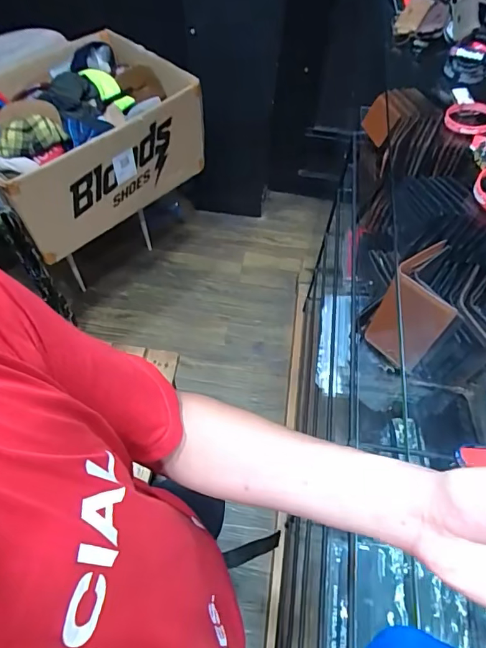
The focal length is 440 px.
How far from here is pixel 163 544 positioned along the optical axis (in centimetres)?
34.1

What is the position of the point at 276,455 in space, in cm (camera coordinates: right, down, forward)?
(2.8, 10.9, 36.6)

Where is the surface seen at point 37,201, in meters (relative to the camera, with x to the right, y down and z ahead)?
(-0.588, -0.350, 1.255)

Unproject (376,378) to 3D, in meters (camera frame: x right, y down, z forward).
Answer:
(0.314, 0.129, 1.051)

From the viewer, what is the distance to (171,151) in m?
1.48

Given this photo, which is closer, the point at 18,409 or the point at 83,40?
the point at 18,409

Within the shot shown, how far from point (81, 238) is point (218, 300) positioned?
650mm

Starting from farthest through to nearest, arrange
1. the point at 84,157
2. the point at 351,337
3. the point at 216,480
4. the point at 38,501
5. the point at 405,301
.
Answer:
the point at 84,157 > the point at 351,337 > the point at 405,301 > the point at 216,480 > the point at 38,501

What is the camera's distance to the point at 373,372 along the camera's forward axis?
1051 mm

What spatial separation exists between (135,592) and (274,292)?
1652mm

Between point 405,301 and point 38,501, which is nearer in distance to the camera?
point 38,501

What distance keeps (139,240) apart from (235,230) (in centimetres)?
46.5

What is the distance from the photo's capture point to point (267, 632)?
4.014 ft

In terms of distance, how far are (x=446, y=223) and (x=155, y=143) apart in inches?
36.54

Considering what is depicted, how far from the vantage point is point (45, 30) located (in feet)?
4.39

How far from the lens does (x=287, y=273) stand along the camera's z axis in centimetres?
198.5

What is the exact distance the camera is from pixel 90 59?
142.8 cm

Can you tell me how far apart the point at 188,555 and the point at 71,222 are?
1.19 m

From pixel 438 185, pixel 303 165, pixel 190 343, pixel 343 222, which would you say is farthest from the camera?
pixel 303 165

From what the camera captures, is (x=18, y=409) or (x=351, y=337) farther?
(x=351, y=337)

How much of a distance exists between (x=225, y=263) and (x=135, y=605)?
1.77 metres

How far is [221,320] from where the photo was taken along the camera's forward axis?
1.84 m

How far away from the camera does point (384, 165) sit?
1060mm
